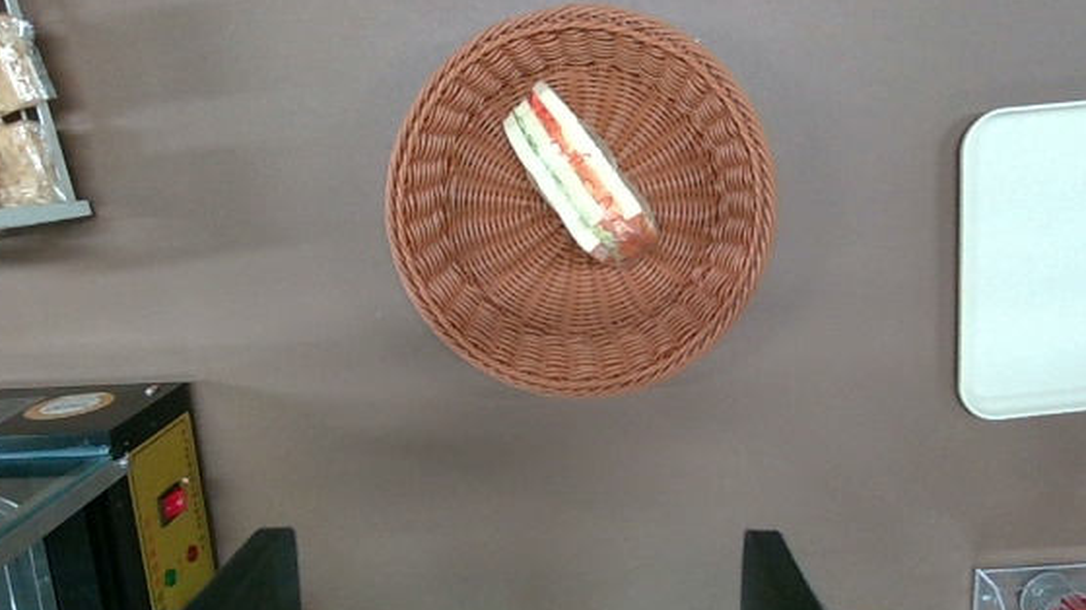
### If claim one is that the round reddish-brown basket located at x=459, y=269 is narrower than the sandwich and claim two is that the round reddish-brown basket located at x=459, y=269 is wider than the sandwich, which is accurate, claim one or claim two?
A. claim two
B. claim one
A.

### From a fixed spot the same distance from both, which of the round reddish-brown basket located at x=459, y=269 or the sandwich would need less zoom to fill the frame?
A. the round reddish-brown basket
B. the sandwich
A.

